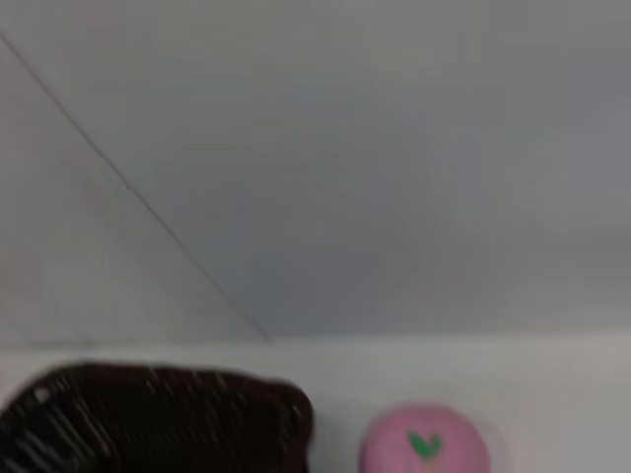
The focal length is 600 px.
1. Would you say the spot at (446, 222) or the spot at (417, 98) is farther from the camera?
the spot at (446, 222)
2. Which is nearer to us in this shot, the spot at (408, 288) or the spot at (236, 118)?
the spot at (236, 118)
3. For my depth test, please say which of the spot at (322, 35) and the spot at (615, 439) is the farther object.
the spot at (615, 439)
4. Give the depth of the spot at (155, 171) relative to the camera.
around 387 millimeters
